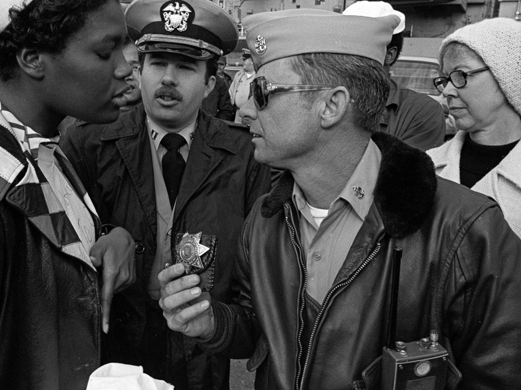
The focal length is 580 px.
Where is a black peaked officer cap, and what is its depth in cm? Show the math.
Position in the image: (181, 25)
Endpoints: (126, 14), (237, 36)
Span in pixels = √((237 - 126)² + (36 - 14)²) = 113 px
Real span ≈ 25.6 cm
Depth = focal length × real span / span in pixels = 580 × 25.6 / 113 = 131.4 cm
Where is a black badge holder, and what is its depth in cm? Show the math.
Position in the image: (196, 256)
Endpoints: (185, 232), (211, 290)
Span in pixels = √((211 - 185)² + (290 - 232)²) = 64 px
Real span ≈ 9.0 cm
Depth = focal length × real span / span in pixels = 580 × 9.0 / 64 = 81.6 cm
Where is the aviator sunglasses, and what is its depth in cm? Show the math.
Position in the image: (269, 88)
Endpoints: (249, 92), (352, 99)
Span in pixels = √((352 - 249)² + (99 - 92)²) = 103 px
Real span ≈ 15.6 cm
Depth = focal length × real span / span in pixels = 580 × 15.6 / 103 = 87.8 cm
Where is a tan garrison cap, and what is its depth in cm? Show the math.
Position in the image: (316, 34)
Endpoints: (248, 34), (391, 34)
Span in pixels = 391 - 248 = 143 px
Real span ≈ 20.6 cm
Depth = focal length × real span / span in pixels = 580 × 20.6 / 143 = 83.6 cm
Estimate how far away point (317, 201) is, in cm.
86.8
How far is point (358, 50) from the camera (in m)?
0.827
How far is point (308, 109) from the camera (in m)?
0.842
